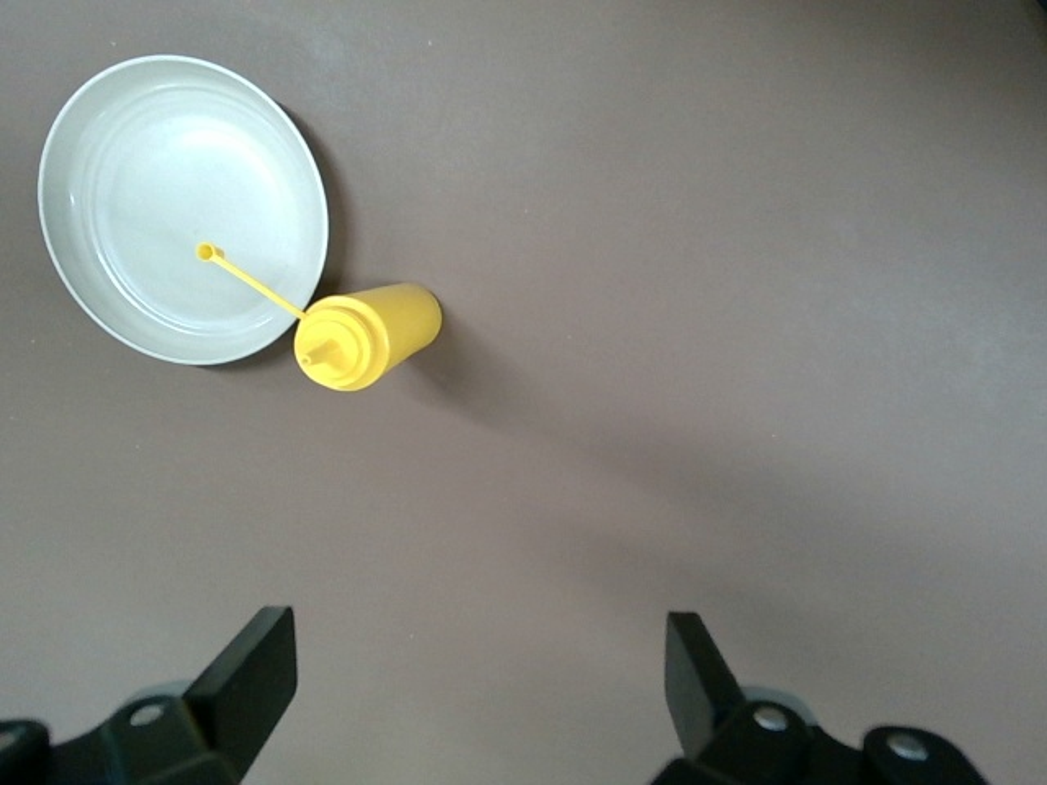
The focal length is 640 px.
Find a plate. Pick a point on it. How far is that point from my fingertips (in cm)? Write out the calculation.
Where the fingertips would meet: at (485, 625), depth ≈ 16.4 cm
Plate: at (172, 156), depth ≈ 42.9 cm
Ahead = object depth - fingertip depth = 42.9 - 16.4 = 26.5 cm
Right of the fingertips ≈ -23.2 cm
Down from the fingertips ≈ -22.3 cm
Distance = sqrt(ahead^2 + right^2 + down^2) = sqrt(26.5^2 + (-23.2)^2 + (-22.3)^2) = 41.7 cm
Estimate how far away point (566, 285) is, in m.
0.436
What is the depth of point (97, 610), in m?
0.517
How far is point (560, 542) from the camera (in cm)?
47.8
